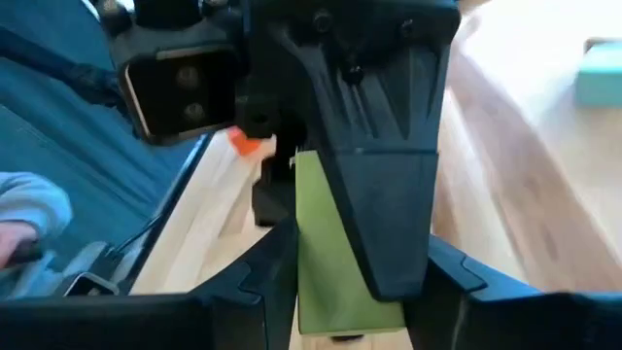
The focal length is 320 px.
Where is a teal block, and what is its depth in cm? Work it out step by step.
Pixel: (599, 78)
Edge pixels: (598, 44), (598, 106)
Size in the image = 106 - 44 = 62 px
Physical size ≈ 4.5 cm
Depth = focal length * physical size / size in the image = 320 * 4.5 / 62 = 23.2 cm
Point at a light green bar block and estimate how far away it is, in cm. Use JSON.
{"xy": [340, 311], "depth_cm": 8.7}
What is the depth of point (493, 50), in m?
0.34
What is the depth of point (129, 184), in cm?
208.9
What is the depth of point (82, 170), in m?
1.87
